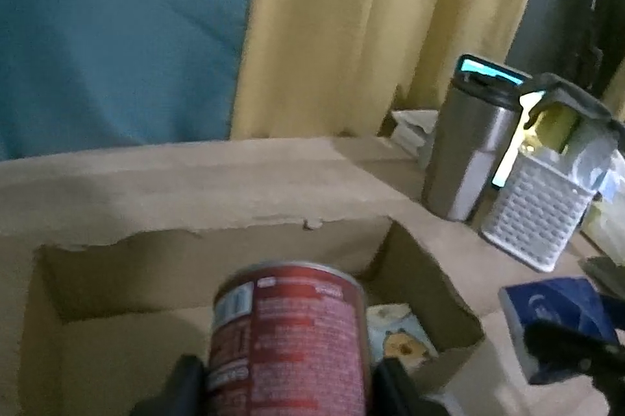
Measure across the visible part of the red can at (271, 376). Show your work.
Real size ≈ 4.4 cm
Opposite edges: (208, 376), (368, 376)
Size in pixels = 368 − 208 = 160 px
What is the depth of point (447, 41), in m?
0.506
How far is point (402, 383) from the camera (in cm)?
10.0
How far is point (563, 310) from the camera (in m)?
0.179
